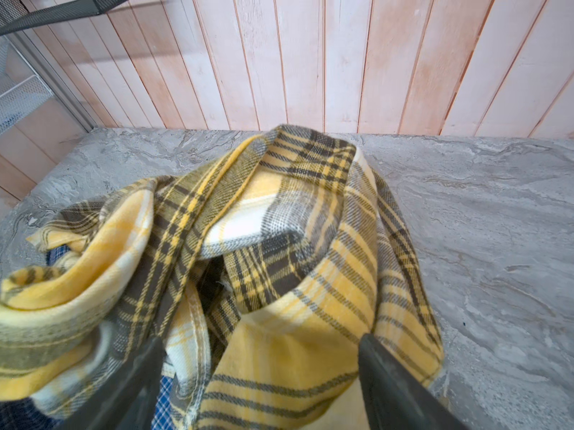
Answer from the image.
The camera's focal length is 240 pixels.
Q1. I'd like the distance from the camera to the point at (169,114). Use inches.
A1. 22.7 inches.

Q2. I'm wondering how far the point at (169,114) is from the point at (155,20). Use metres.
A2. 0.196 metres.

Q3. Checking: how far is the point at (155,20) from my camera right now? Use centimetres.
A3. 42.0 centimetres.

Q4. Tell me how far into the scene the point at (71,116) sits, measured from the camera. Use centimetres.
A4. 63.6 centimetres.

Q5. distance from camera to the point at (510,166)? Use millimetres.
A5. 381 millimetres.

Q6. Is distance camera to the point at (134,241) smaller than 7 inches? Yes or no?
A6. Yes.

